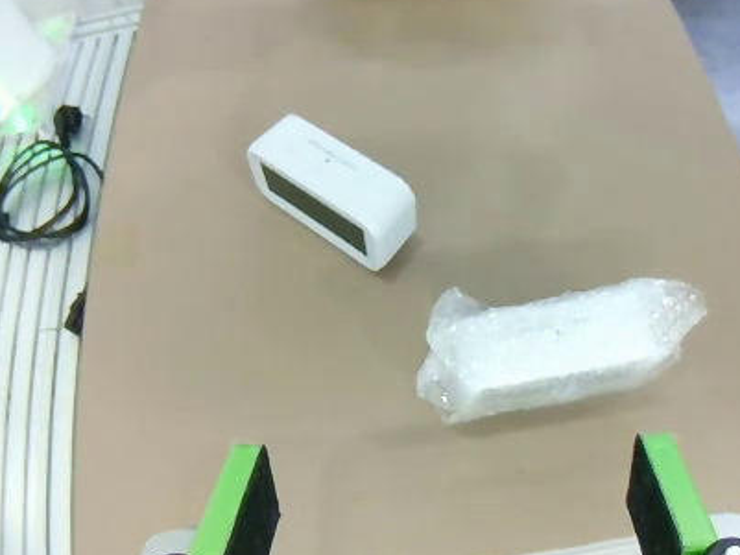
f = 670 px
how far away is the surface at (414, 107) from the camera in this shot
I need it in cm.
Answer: 60.9cm
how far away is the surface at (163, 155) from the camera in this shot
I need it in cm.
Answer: 61.3cm
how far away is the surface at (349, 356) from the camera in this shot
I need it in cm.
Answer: 50.5cm
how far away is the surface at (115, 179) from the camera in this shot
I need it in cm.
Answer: 60.7cm
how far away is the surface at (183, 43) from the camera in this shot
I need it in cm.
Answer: 68.4cm
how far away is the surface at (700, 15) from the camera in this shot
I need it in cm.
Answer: 185.6cm
